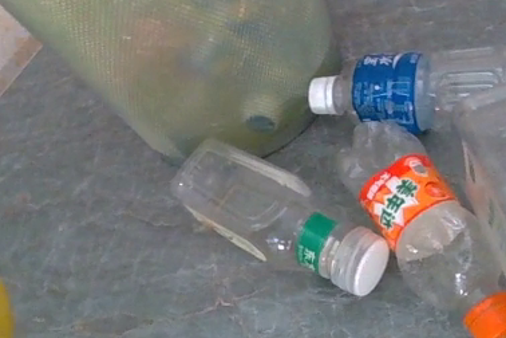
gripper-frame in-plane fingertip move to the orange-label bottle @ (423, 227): right: 9.0 centimeters, down: 12.2 centimeters
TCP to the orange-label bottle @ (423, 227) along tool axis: 17.3 centimeters
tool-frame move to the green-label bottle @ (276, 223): right: 0.5 centimeters, down: 14.7 centimeters, forward: 20.9 centimeters
